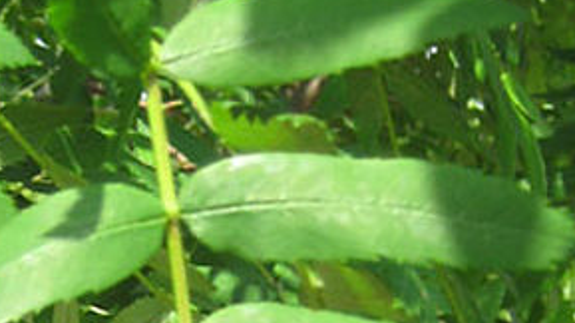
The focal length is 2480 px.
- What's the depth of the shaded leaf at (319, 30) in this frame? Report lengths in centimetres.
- 34.6 centimetres
